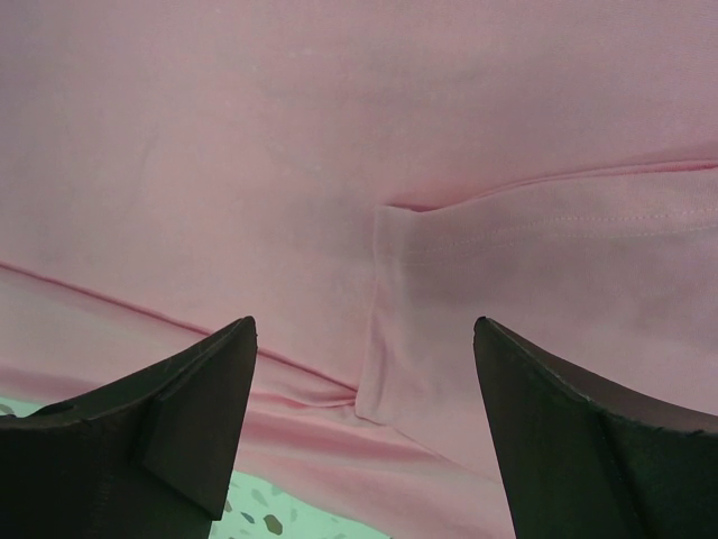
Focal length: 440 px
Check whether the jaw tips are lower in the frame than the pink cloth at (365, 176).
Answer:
yes
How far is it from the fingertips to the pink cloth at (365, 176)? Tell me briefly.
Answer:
approx 2.9 in
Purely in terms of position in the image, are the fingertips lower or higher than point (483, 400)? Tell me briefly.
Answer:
In the image, the fingertips appear higher than point (483, 400).
